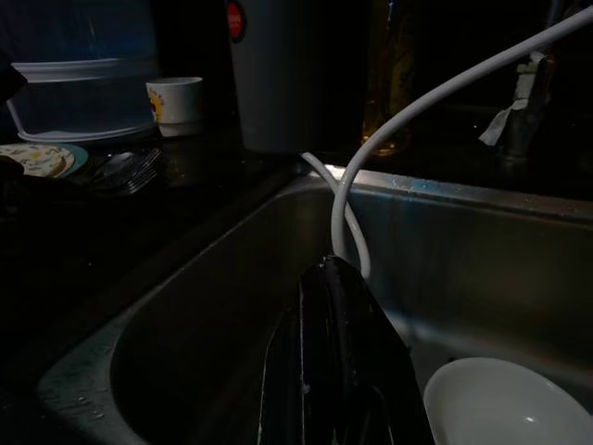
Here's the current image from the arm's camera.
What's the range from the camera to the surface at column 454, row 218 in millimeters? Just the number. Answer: 417
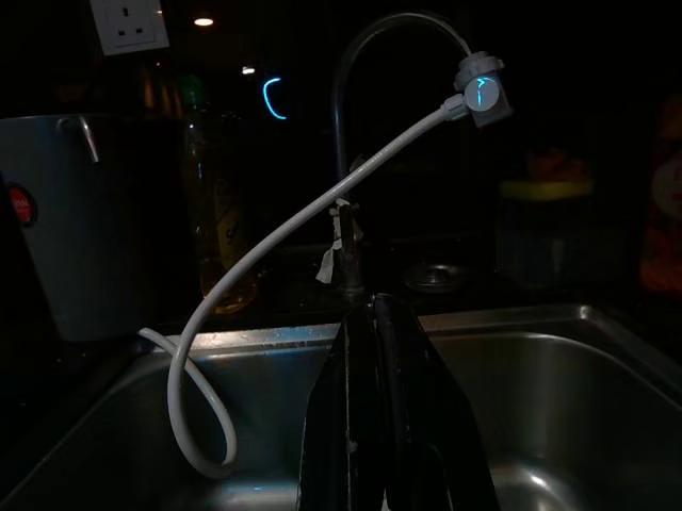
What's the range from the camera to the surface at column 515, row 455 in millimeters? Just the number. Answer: 477
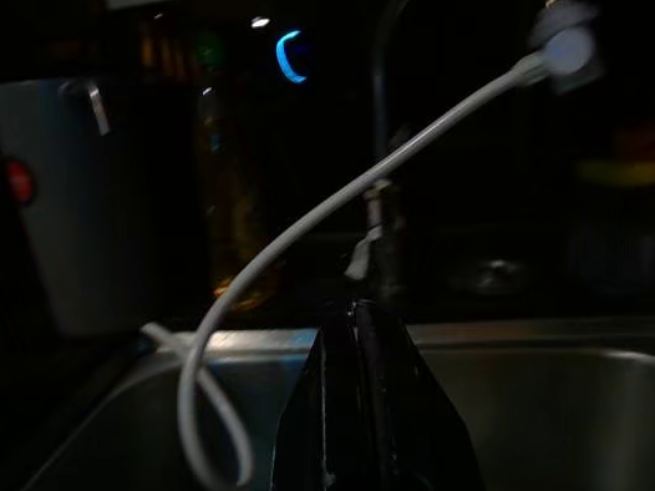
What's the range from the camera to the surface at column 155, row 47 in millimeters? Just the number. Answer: 521
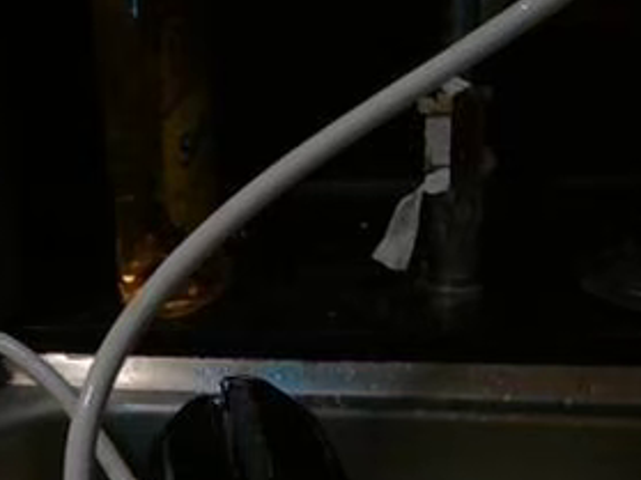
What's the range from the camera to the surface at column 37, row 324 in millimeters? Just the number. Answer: 497
